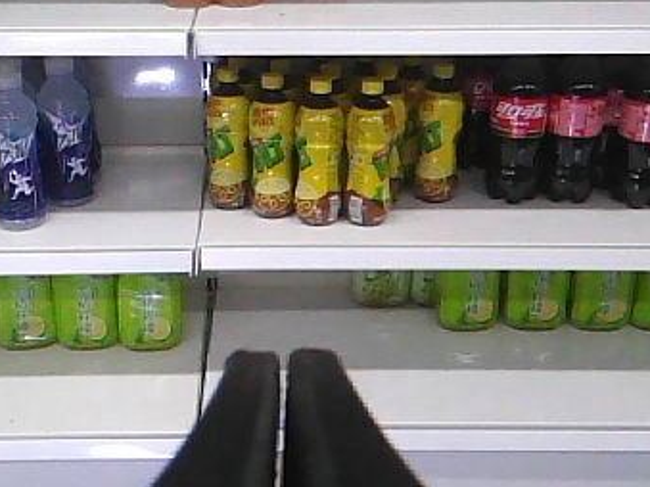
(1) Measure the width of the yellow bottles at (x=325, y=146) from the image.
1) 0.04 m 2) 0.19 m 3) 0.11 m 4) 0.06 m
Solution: 4
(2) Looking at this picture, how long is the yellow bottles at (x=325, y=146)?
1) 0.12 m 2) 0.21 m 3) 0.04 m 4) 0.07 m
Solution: 2
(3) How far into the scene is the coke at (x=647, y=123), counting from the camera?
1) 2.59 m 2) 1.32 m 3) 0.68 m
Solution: 2
